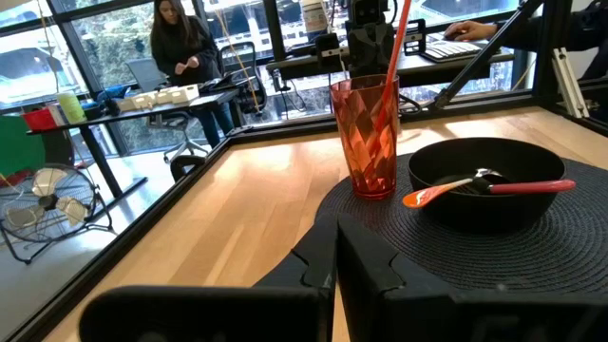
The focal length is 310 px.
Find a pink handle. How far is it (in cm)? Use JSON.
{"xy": [549, 186], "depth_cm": 26.7}
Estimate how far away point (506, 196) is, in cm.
29.6
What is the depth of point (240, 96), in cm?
287.7
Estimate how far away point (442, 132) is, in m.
0.662
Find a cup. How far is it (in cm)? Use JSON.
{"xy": [368, 136], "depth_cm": 41.2}
